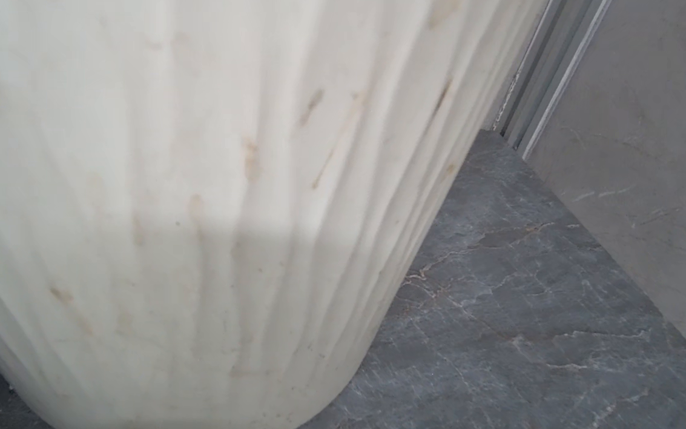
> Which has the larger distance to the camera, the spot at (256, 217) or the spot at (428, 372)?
The spot at (428, 372) is deeper.
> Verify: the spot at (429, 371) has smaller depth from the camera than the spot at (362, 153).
No
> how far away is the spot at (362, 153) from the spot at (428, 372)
Best guess: 0.170 m.
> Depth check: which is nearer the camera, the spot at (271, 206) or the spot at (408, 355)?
It's the spot at (271, 206).
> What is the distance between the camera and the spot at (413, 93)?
I'd say 0.083 m.
